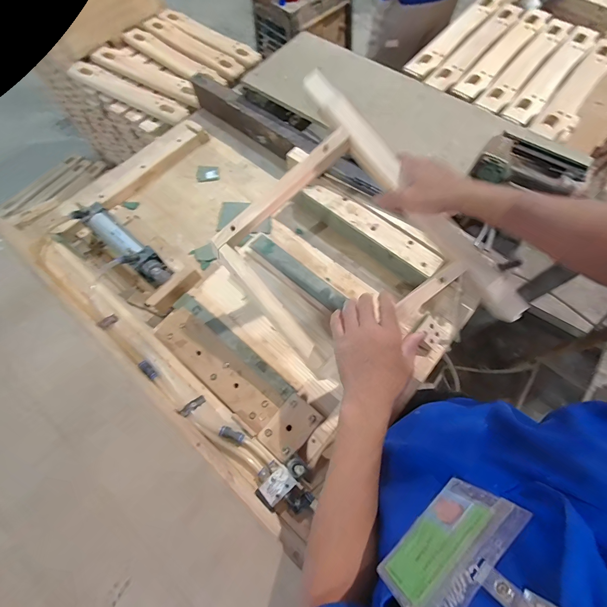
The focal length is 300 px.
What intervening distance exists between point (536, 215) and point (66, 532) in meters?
0.723

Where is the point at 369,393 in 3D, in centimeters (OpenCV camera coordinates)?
(8.0, 10.9, 36.9)

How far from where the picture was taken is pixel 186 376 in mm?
559

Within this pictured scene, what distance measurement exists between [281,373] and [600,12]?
145.1 cm

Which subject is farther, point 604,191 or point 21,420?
point 604,191

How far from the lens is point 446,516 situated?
244mm

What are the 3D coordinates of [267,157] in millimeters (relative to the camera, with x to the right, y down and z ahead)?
(-103, -414, 868)

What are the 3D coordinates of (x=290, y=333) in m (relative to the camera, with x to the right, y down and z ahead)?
(-0.021, 0.048, 0.486)

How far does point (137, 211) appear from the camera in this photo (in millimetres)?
801

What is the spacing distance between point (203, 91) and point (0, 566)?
1.060 metres

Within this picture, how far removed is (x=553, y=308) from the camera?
5.166 feet

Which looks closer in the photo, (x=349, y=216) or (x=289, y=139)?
(x=349, y=216)

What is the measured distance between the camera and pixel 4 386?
48.6 cm

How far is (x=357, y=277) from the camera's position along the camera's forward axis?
2.381 feet

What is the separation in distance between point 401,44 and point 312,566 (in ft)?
5.367

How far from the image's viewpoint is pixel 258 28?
174.9 cm

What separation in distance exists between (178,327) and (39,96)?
2027 millimetres

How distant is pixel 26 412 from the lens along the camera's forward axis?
467 mm

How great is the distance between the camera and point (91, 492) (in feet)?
1.366

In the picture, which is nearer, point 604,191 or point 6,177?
point 604,191

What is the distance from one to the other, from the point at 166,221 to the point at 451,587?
0.844 meters

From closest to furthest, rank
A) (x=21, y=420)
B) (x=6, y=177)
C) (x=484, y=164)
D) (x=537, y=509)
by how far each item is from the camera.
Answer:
(x=537, y=509) < (x=21, y=420) < (x=484, y=164) < (x=6, y=177)

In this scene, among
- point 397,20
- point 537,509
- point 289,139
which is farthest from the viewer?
point 397,20
